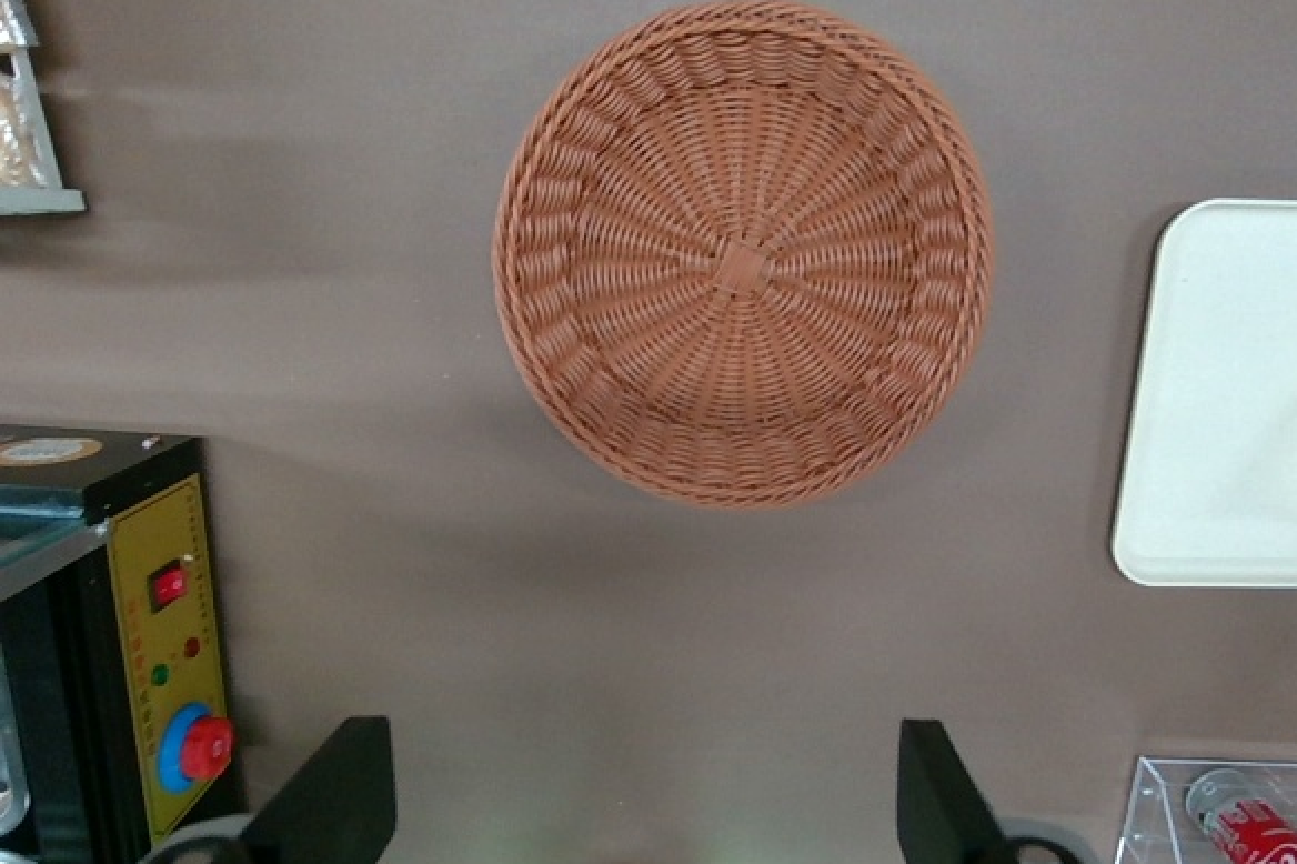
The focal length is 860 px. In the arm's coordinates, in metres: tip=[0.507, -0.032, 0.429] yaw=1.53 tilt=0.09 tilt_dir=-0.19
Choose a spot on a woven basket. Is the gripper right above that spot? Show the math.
Woven basket: at (742, 243)
Spot straight below the gripper: (702, 376)
Gap right in the image ~ 0.027 m
Gap up in the image ~ 0.084 m
Image right, in the arm's axes = (cos(yaw), sin(yaw)) = (cos(1.53), sin(1.53)) = (0.041, 0.999)
Image up, in the arm's axes = (-sin(yaw), cos(yaw)) = (-0.999, 0.041)
Move = gap right * image right + gap up * image up = 0.027 * (0.041, 0.999) + 0.084 * (-0.999, 0.041) = (-0.083, 0.030) m
Goal = tip + move = (0.507, -0.032) + (-0.083, 0.030) = (0.424, -0.002) m
Distance to move = sqrt((-0.083)**2 + 0.030**2) = 0.088 m
Lined up (within 0.02 m)? 0.088 >= 0.02, so no
